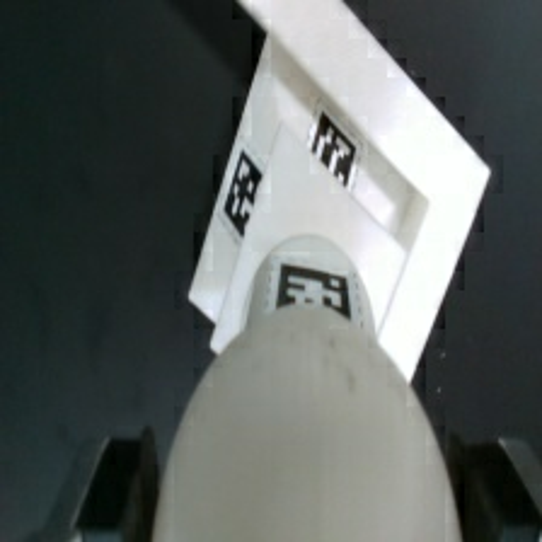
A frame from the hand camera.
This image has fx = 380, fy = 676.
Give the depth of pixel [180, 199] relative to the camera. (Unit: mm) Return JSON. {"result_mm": 203}
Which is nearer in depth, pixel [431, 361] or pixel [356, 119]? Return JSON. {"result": "pixel [356, 119]"}
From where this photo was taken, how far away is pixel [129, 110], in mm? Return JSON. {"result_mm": 197}
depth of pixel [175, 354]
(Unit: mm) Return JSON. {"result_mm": 215}
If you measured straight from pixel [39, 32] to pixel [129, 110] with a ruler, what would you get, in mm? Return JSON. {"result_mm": 48}
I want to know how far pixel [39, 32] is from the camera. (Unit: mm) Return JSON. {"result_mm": 192}
